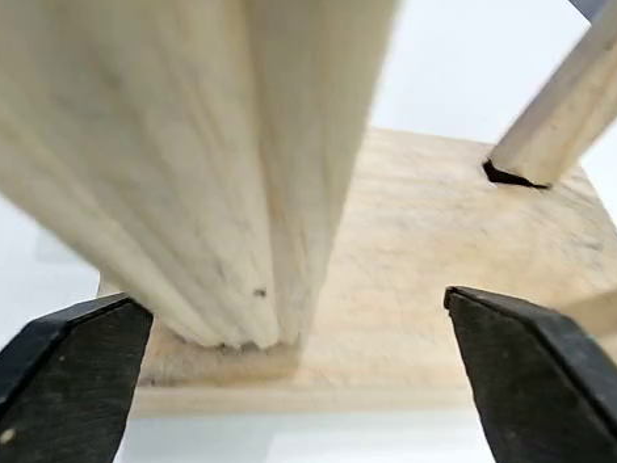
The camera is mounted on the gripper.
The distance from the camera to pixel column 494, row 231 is 7.4 in.
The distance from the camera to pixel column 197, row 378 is 4.7 in.
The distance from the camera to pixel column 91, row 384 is 2.7 in.
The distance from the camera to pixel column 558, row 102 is 7.2 in.
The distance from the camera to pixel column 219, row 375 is 4.8 in.
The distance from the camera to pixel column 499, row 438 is 2.9 in.
